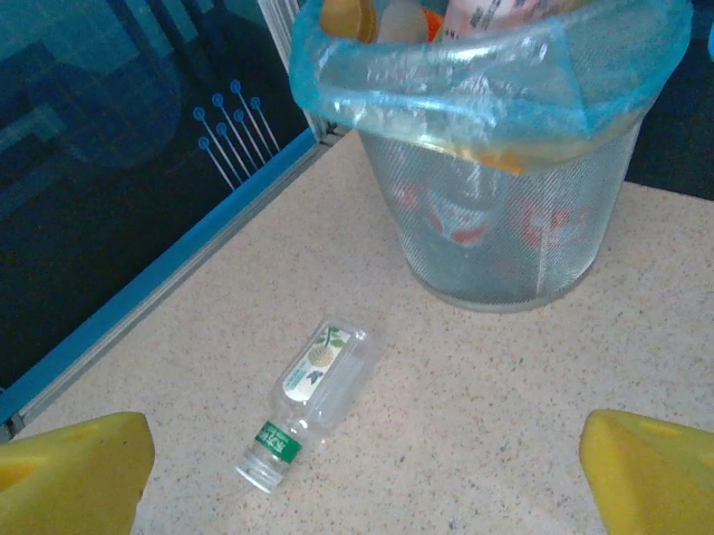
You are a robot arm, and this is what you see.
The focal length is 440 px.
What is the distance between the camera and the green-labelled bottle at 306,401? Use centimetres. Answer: 37.7 cm
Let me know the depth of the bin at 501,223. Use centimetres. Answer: 33.9 cm
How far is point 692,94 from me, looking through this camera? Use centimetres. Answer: 40.3 cm
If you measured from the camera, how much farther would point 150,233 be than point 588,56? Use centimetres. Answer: 43.0 cm
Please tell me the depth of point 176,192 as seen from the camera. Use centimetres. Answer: 66.0 cm
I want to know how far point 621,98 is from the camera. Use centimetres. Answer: 25.1 cm
